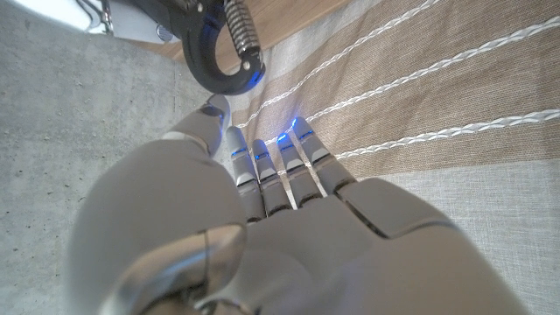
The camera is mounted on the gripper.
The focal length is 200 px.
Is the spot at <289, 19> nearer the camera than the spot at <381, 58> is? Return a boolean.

False

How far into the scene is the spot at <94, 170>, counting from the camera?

Its depth is about 52.4 centimeters.

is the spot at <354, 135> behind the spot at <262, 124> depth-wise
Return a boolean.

False

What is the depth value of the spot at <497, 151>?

Approximately 28.1 centimeters.

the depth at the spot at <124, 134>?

Around 57.0 centimeters.

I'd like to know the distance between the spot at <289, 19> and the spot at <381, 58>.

Around 23.6 centimeters.

